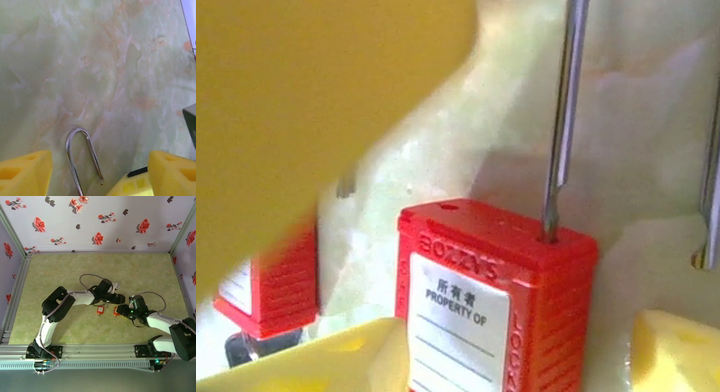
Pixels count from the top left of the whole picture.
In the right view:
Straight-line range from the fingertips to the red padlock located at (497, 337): 5 millimeters.
